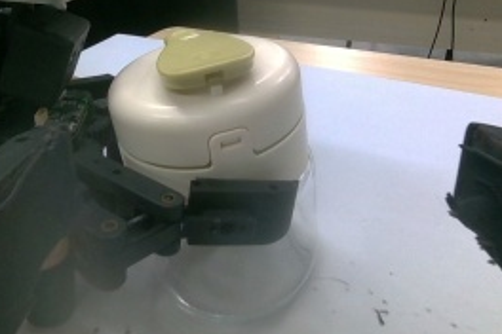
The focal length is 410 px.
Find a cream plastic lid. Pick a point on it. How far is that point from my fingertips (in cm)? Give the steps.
Where the fingertips would meet: at (258, 135), depth ≈ 11.2 cm
Cream plastic lid: at (179, 107), depth ≈ 13.9 cm
Forward = object depth - fingertip depth = 13.9 - 11.2 = 2.7 cm
Right of the fingertips ≈ -2.4 cm
Down from the fingertips ≈ -0.8 cm
Straight-line distance = √(forward² + right² + down²) = √(2.7² + (-2.4)² + (-0.8)²) = 3.7 cm
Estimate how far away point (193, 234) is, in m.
0.136
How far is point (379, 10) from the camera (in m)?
1.410
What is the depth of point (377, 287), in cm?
19.7
